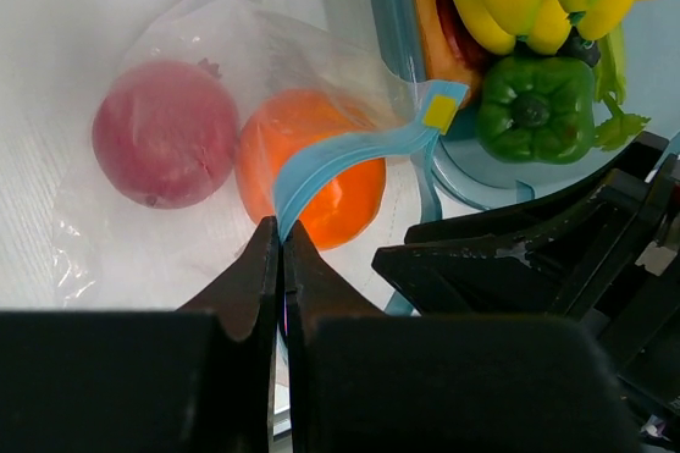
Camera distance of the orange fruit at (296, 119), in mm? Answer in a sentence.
It's 240 millimeters away.
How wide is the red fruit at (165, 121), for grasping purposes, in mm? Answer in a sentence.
I'd estimate 72 millimeters.
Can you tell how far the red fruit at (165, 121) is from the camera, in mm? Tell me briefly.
Somewhere near 230 millimeters.
